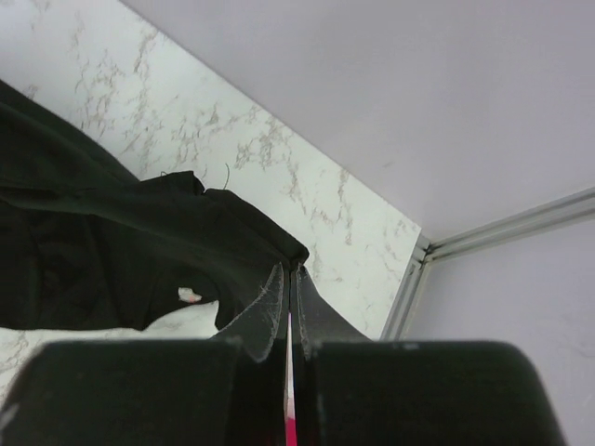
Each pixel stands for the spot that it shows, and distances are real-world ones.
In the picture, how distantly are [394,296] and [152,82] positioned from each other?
1.843ft

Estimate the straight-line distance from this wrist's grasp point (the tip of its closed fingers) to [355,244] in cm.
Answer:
52.5

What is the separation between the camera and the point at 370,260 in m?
0.66

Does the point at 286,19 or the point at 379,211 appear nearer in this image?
the point at 286,19

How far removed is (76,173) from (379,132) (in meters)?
0.44

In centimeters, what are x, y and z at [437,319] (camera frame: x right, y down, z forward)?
(25.2, 17.0, 64.5)

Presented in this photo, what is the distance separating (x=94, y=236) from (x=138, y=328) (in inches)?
5.47

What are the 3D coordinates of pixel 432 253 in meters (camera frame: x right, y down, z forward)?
(0.282, 0.060, 0.746)

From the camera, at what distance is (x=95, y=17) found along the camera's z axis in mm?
599

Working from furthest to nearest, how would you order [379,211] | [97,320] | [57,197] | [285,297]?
[379,211]
[97,320]
[57,197]
[285,297]

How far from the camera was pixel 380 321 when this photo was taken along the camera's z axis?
63.3cm

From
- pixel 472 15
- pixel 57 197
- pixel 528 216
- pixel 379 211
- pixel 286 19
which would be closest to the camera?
pixel 57 197

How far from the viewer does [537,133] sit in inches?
18.50

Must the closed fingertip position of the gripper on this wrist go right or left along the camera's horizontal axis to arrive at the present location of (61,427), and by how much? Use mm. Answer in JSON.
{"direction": "left", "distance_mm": 17}

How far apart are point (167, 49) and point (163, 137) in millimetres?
177

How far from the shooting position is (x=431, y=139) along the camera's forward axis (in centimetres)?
55.7

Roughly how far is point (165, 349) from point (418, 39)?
0.51m

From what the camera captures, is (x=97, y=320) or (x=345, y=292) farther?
(x=345, y=292)

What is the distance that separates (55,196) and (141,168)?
0.20 metres

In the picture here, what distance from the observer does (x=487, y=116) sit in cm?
48.4

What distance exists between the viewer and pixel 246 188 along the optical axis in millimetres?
612

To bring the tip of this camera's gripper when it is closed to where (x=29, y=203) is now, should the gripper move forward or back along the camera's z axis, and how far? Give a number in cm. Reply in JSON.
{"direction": "forward", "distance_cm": 21.5}

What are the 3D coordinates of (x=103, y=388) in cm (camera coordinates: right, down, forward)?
(-1.7, 1.4, 3.2)

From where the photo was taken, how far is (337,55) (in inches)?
20.37

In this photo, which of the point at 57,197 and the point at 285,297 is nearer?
the point at 285,297

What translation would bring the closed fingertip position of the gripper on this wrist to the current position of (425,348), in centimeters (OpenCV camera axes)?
(1.4, -0.9, -11.5)

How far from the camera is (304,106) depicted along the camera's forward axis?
0.62m
